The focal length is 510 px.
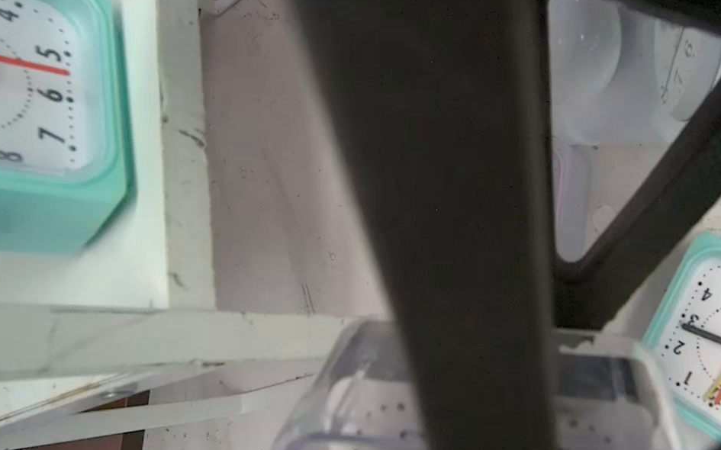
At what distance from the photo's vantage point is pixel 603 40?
13.6 centimetres

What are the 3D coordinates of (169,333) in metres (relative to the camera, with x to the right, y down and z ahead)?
(-0.037, 0.021, 0.119)

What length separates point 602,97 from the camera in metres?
0.148

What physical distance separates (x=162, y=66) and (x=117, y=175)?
27 mm

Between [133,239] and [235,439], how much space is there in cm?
26.6

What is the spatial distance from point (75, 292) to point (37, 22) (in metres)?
0.062

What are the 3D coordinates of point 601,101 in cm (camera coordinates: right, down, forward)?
(7.5, -3.7, 15.0)

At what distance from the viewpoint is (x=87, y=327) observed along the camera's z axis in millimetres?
109

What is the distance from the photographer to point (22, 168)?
0.428ft

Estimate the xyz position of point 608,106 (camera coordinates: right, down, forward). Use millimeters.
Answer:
(79, -36, 152)

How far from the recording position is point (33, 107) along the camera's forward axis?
140 millimetres

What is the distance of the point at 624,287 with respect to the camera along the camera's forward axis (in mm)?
83

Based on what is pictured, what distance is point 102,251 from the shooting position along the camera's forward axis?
147 millimetres

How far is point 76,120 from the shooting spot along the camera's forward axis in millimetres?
144

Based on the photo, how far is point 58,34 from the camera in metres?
0.151

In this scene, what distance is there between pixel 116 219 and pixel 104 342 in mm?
42
